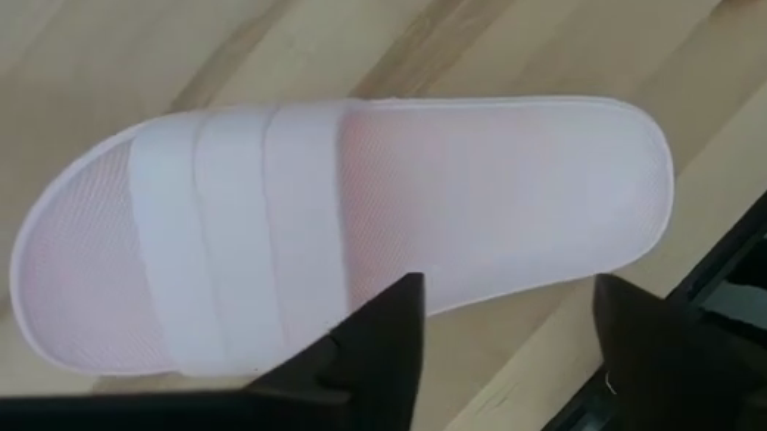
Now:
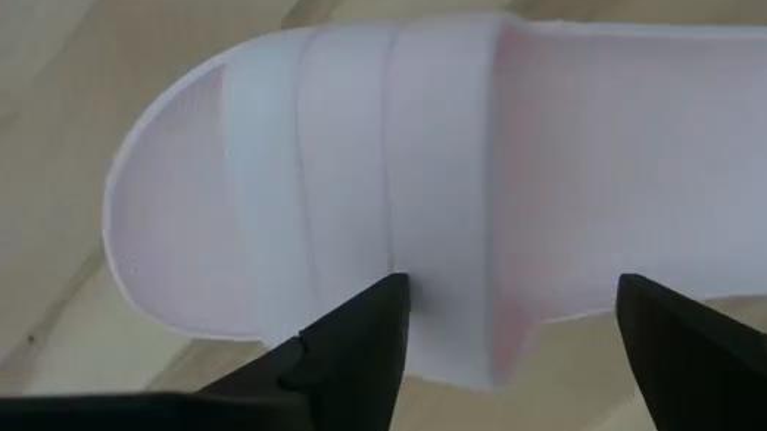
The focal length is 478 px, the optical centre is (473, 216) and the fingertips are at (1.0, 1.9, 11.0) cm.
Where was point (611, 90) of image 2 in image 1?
[436, 146]
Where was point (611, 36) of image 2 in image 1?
[431, 108]
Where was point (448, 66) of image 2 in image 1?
[306, 141]
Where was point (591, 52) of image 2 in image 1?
[418, 119]
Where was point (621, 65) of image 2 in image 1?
[441, 128]
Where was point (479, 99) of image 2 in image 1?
[329, 163]
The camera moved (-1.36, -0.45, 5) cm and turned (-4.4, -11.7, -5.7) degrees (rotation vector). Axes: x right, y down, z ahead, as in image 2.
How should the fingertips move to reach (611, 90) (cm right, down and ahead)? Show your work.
Match in image 1: (436, 146)
Lens distortion: small
Without the rotation = (436, 146) rotated by (4.4, 11.7, 5.7) degrees = (543, 109)
Shift in x = 543 - 611 = -68 px
Pixels from centre = 543 - 473 = 70 px
Depth = (focal length · move right - pixels from centre · move ahead) / shift = (478 · (-1.36) - 70 · 5) / (-68) = (-650.08 - 350) / (-68) = -1000.08 / (-68) = 14.7 cm
Right of the camera = (x - centre x) · depth / focal length = (611 - 473) · 14.7 / 478 = 4.2 cm
Down from the camera = (y - centre y) · depth / focal length = (90 - 216) · 14.7 / 478 = -3.9 cm
From the fingertips = (right, down, depth) - fingertips = (4.2, -3.9, 14.7) - (1.0, 1.9, 11.0) = (3.2, -5.8, 3.7) cm
Between the fingers? no
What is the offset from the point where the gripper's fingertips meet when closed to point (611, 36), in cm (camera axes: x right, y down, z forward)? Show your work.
Match in image 1: (431, 108)
Lens distortion: small
Without the rotation = (431, 108) rotated by (4.4, 11.7, 5.7) degrees = (542, 69)
Shift in x = 542 - 611 = -69 px
Pixels from centre = 542 - 473 = 69 px
Depth = (focal length · move right - pixels from centre · move ahead) / shift = (478 · (-1.36) - 69 · 5) / (-69) = (-650.08 - 345) / (-69) = -995.08 / (-69) = 14.4 cm
Right of the camera = (x - centre x) · depth / focal length = (611 - 473) · 14.4 / 478 = 4.2 cm
Down from the camera = (y - centre y) · depth / focal length = (36 - 216) · 14.4 / 478 = -5.4 cm
From the fingertips = (right, down, depth) - fingertips = (4.2, -5.4, 14.4) - (1.0, 1.9, 11.0) = (3.2, -7.3, 3.4) cm
Between the fingers? no
